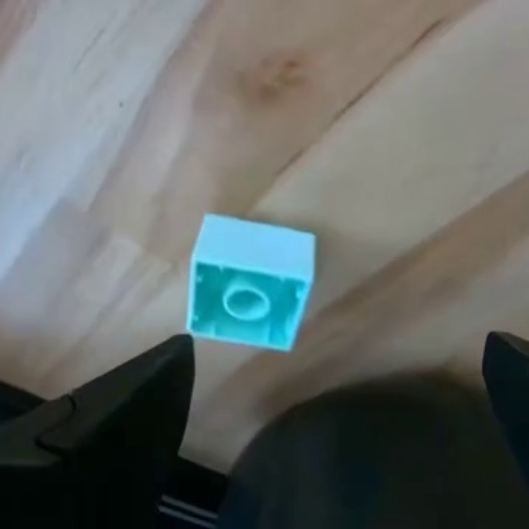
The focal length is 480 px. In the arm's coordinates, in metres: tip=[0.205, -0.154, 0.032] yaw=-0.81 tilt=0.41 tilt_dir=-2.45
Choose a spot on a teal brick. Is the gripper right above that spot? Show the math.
Teal brick: pixel (253, 279)
Where the gripper would land: (338, 230)
Gap right in the image: about -0.023 m
Gap up in the image: about -0.003 m
Image right, in the arm's axes = (cos(yaw), sin(yaw)) = (cos(-0.81), sin(-0.81)) = (0.689, -0.724)
Image up, in the arm's axes = (-sin(yaw), cos(yaw)) = (0.724, 0.689)
Move = gap right * image right + gap up * image up = -0.023 * (0.689, -0.724) + (-0.003) * (0.724, 0.689) = (-0.018, 0.015) m
Target = tip + move = (0.205, -0.154) + (-0.018, 0.015) = (0.187, -0.139) m
Length of the move = sqrt((-0.018)^2 + 0.015^2) = 0.023 m
Lined up (within 0.02 m)? 0.023 >= 0.02, so no
